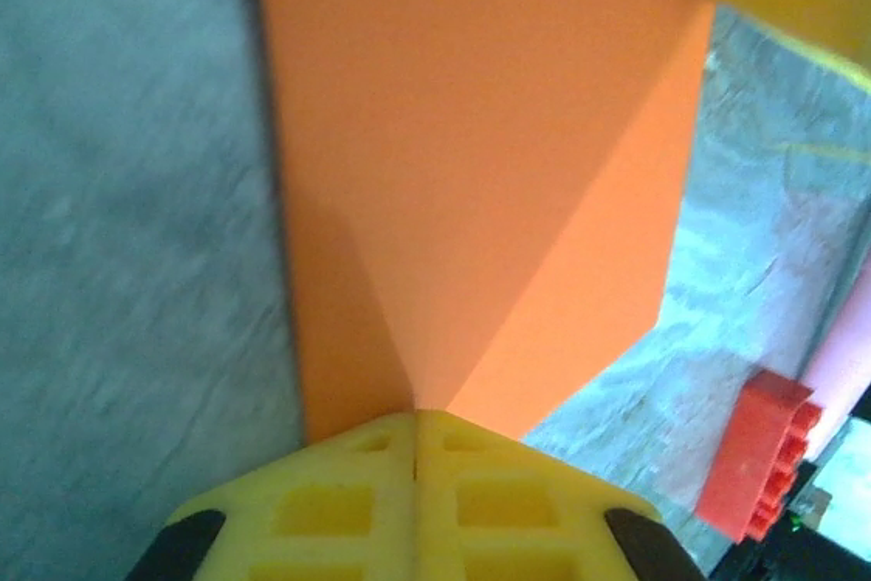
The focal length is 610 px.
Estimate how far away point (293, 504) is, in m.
0.07
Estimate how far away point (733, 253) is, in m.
0.17
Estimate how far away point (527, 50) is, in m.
0.08
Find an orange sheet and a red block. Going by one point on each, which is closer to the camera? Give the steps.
Orange sheet: pixel (488, 31), depth ≈ 7.6 cm
Red block: pixel (763, 443), depth ≈ 23.3 cm
Compare the depths: 7.6 < 23.3
Closer: orange sheet
